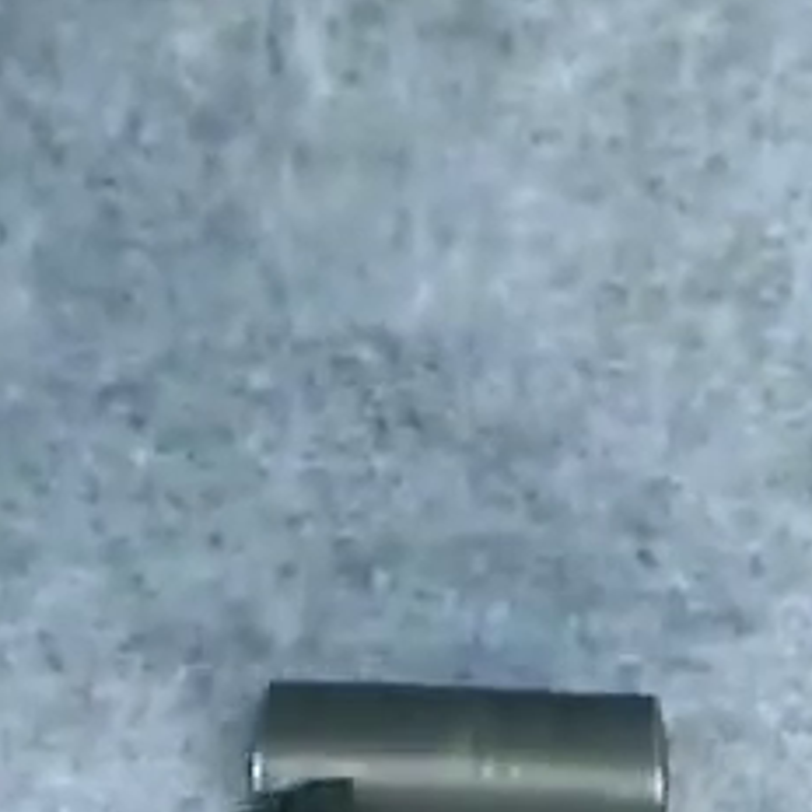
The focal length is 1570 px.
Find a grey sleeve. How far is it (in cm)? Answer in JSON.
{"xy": [463, 789], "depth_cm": 13.3}
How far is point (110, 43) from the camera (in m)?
0.124
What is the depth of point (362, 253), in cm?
13.0
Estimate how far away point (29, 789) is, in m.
0.146
